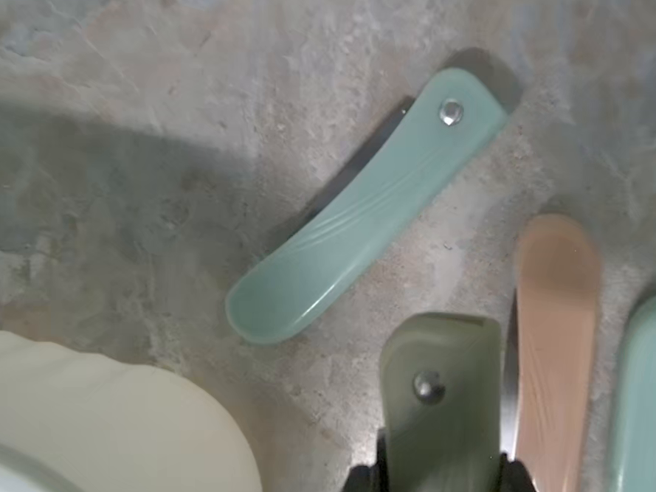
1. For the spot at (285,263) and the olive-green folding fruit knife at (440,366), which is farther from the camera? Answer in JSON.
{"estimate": "spot at (285,263)"}
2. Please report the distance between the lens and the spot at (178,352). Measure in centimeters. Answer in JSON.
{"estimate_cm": 17.3}
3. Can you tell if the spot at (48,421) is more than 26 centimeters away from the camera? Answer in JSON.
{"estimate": false}
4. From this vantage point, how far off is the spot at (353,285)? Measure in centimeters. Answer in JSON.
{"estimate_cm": 15.3}
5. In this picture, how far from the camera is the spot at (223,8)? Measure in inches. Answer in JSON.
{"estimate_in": 5.9}
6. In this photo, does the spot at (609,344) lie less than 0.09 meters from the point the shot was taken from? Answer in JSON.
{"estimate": false}
